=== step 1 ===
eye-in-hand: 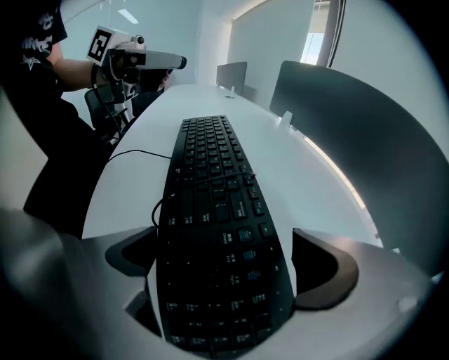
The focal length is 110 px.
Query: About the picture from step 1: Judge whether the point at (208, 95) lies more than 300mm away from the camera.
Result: Yep.
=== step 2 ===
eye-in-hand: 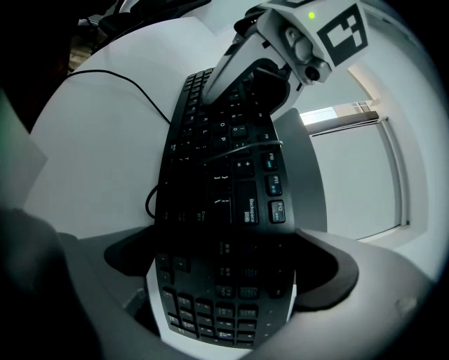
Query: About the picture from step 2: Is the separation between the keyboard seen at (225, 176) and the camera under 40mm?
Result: Nope.
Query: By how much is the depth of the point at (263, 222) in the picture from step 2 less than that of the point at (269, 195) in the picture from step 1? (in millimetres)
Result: 79
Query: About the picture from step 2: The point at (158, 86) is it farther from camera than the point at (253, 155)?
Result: Yep.
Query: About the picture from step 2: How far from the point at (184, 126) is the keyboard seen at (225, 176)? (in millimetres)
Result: 89
